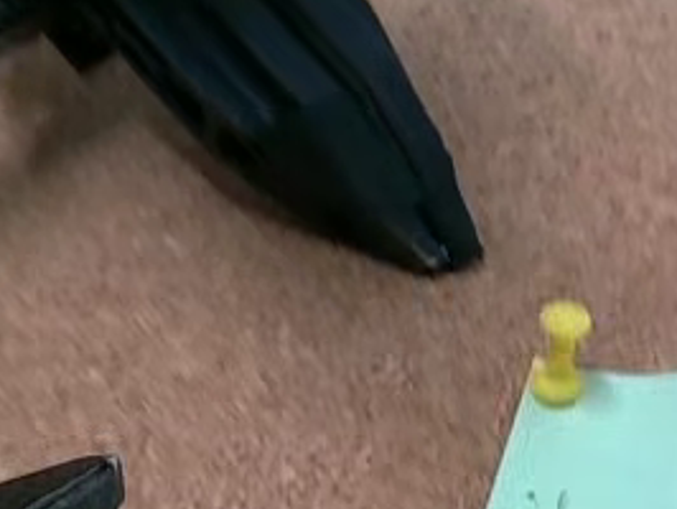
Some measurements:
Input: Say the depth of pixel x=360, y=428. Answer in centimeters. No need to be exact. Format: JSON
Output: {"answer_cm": 14}
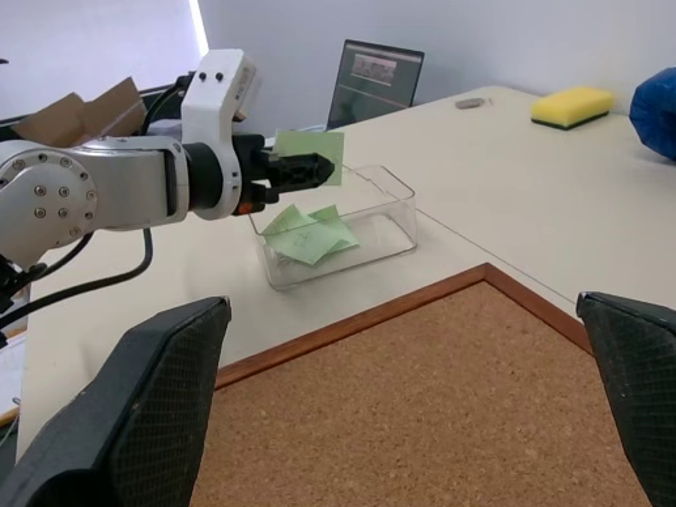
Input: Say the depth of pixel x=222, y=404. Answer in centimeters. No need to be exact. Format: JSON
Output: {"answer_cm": 33}
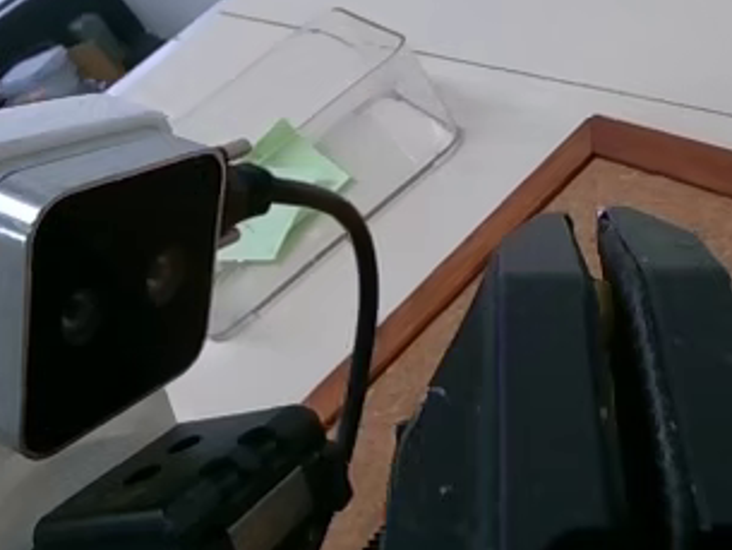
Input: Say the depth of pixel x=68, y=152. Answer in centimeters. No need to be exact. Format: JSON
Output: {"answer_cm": 15}
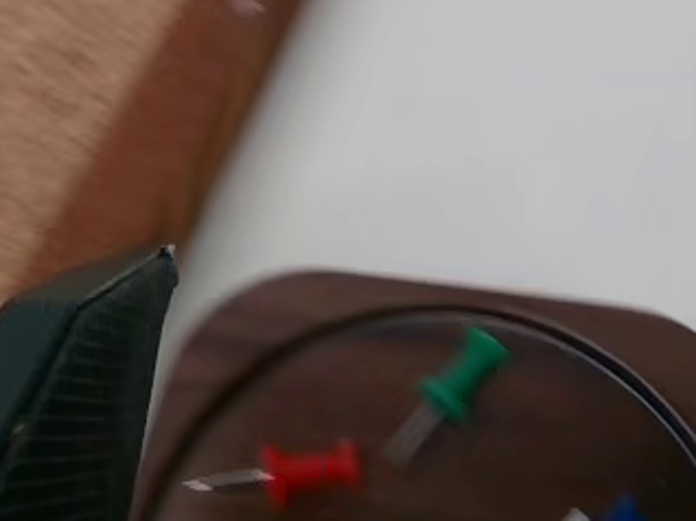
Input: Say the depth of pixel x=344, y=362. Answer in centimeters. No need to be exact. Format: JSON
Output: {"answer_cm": 13}
